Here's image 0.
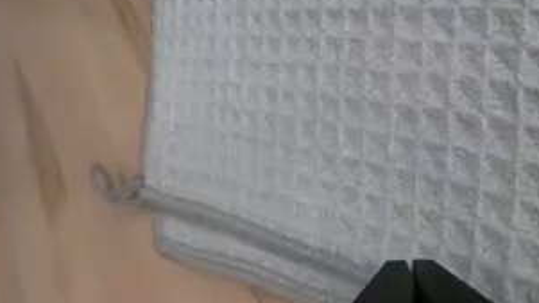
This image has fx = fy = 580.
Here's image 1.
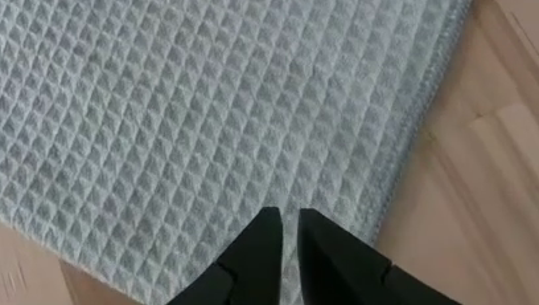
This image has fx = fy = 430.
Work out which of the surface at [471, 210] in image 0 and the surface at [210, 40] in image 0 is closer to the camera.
surface at [471, 210] in image 0

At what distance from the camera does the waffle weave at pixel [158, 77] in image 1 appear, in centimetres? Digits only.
17.0

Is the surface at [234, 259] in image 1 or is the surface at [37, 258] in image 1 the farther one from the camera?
surface at [37, 258] in image 1

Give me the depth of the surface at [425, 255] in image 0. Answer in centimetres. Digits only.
11.0

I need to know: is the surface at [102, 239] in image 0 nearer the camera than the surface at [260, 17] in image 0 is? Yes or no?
no

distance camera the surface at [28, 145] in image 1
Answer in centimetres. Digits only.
16.7

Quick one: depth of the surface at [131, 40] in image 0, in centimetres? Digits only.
21.2

